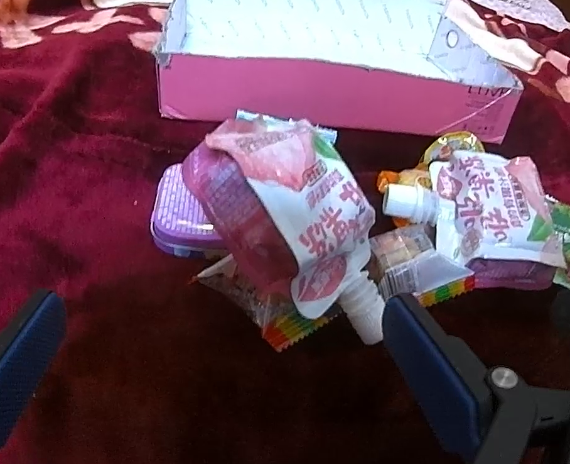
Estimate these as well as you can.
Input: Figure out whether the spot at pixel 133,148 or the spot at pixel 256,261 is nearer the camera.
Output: The spot at pixel 256,261 is in front.
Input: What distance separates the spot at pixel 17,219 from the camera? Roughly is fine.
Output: The spot at pixel 17,219 sits about 160 millimetres away.
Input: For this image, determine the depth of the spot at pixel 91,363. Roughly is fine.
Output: I'd estimate 127 millimetres.
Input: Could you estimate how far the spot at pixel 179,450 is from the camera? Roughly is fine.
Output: Looks like 112 millimetres.
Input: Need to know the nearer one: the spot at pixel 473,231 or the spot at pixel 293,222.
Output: It's the spot at pixel 293,222.
